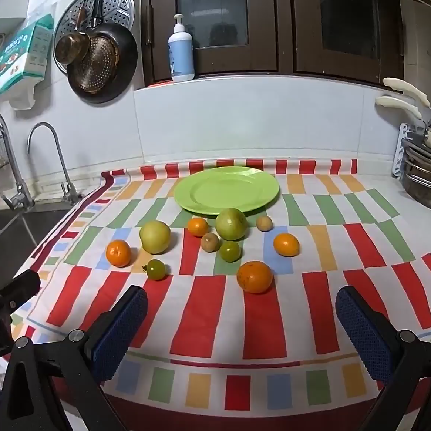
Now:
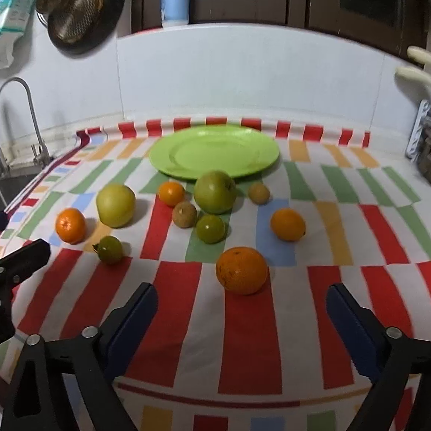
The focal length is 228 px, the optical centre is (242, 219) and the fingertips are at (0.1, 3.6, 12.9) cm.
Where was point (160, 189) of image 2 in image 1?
[188, 224]
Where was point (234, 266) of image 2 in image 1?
[249, 273]
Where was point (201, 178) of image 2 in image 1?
[220, 214]
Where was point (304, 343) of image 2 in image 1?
[301, 324]
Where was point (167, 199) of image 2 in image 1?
[194, 231]
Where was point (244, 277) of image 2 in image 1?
[257, 280]
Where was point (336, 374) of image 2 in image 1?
[326, 344]
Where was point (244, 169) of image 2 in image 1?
[251, 205]
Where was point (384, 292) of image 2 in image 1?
[364, 289]
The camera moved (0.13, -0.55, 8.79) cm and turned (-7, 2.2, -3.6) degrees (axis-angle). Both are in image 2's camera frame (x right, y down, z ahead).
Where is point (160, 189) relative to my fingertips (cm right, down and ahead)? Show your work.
Match in image 1: (188, 224)
Lens distortion: too large to triangulate
Estimated depth ≈ 26.2 cm
Right of the camera ≈ -9.9 cm
Down from the camera ≈ -3.6 cm
From the fingertips = (right, down, depth) - fingertips = (-9.9, -3.6, 26.2) - (0.1, 3.6, 12.9) = (-10.0, -7.2, 13.3) cm
Between the fingers? no
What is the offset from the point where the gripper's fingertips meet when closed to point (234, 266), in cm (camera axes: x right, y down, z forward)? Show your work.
Match in image 1: (249, 273)
Lens distortion: too large to triangulate
Estimated depth ≈ 17.1 cm
Right of the camera = (x - centre x) * depth / focal length = (234 - 242) * 17.1 / 228 = -0.6 cm
Down from the camera = (y - centre y) * depth / focal length = (266 - 219) * 17.1 / 228 = 3.5 cm
From the fingertips = (right, down, depth) - fingertips = (-0.6, 3.5, 17.1) - (0.1, 3.6, 12.9) = (-0.7, -0.1, 4.2) cm
Between the fingers? no
